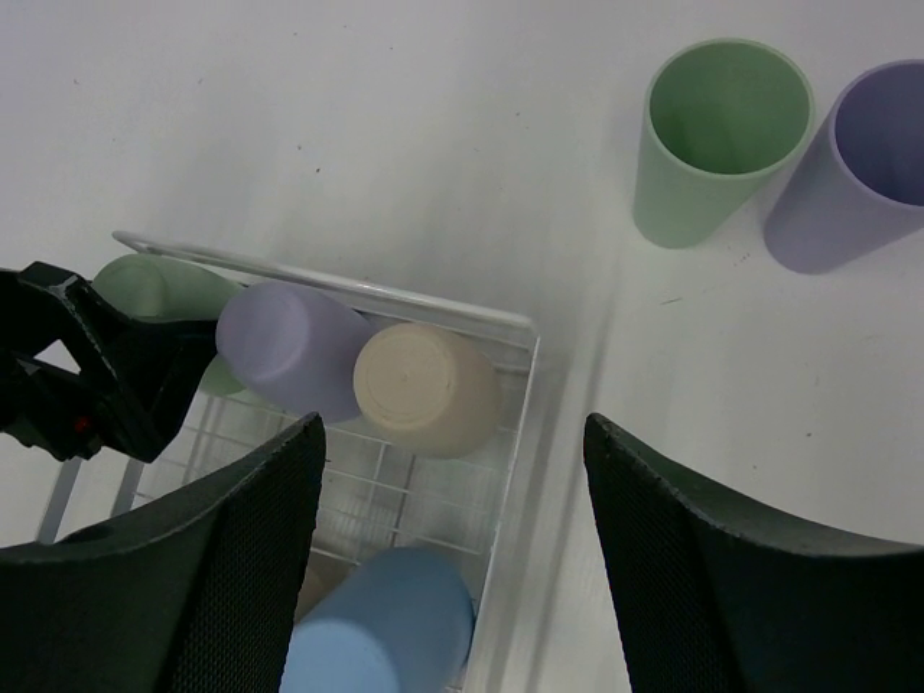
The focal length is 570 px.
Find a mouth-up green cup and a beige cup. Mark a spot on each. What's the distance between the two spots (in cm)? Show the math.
Mouth-up green cup: pixel (729, 107), depth ≈ 35.1 cm
Beige cup: pixel (428, 389), depth ≈ 26.6 cm
Difference in the image plane ≈ 25.1 cm
Depth difference = 35.1 - 26.6 = 8.5 cm
Straight-line distance = sqrt(difference in the image plane^2 + depth difference^2) = sqrt(25.1^2 + 8.5^2) = 26.5 cm
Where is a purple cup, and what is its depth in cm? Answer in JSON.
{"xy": [852, 198], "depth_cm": 29.3}
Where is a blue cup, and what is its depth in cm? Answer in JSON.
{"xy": [393, 631], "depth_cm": 23.0}
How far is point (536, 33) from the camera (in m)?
0.475
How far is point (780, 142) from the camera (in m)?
0.320
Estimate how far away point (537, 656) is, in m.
0.370
